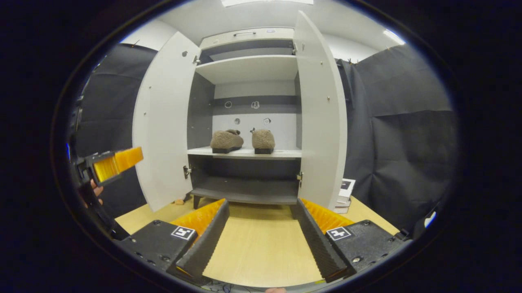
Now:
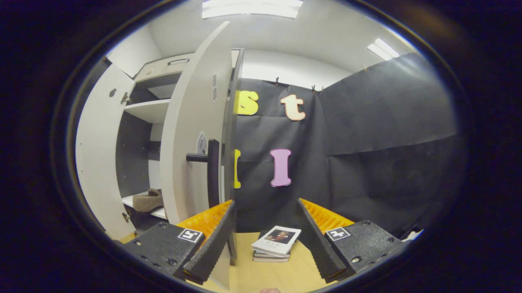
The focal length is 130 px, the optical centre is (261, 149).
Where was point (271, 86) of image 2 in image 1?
hidden
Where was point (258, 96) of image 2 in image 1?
hidden
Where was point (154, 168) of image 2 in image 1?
[218, 123]
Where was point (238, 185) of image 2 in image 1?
hidden
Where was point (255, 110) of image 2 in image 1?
hidden
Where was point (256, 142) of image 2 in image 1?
hidden
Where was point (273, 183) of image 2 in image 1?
hidden
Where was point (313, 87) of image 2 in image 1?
[349, 60]
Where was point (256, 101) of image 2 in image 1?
hidden
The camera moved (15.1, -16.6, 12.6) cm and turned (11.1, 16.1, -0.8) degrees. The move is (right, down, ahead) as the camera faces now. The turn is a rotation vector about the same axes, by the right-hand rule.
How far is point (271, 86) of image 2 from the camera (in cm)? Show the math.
Same point in image 1: hidden, so can't triangulate
Estimated depth ≈ 104.0 cm
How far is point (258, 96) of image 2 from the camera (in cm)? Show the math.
Same point in image 1: hidden, so can't triangulate
Estimated depth ≈ 98.9 cm
